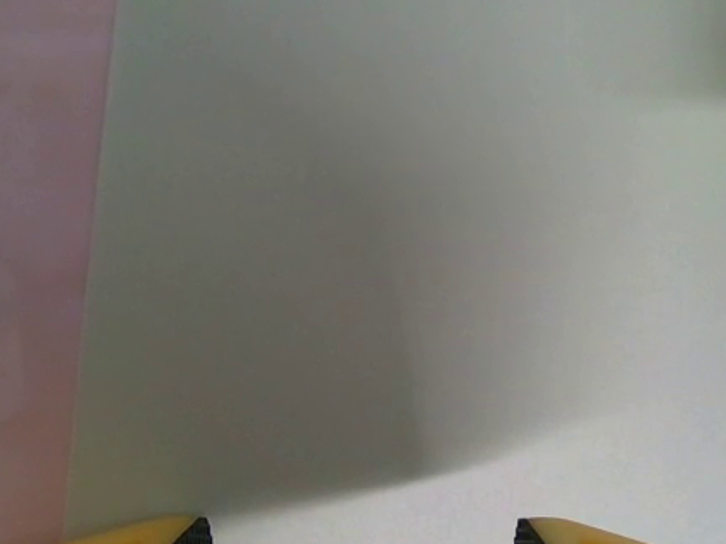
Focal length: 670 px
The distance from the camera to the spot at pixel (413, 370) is 3.8 in.
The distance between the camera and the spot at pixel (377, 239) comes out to 3.6 in.
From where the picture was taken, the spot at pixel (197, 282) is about 3.2 in away.
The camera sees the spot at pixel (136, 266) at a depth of 3.1 in.
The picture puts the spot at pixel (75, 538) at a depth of 3.3 in.
